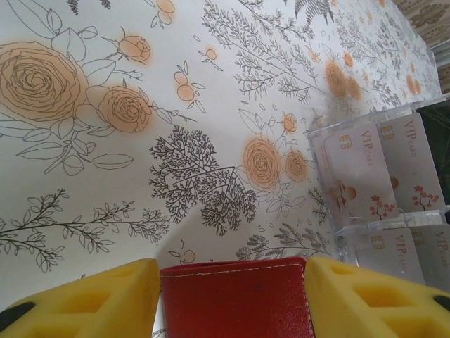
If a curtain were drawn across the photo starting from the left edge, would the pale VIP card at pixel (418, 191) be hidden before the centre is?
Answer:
No
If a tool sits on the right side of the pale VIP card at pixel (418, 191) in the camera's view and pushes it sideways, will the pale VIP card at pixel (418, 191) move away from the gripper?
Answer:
No
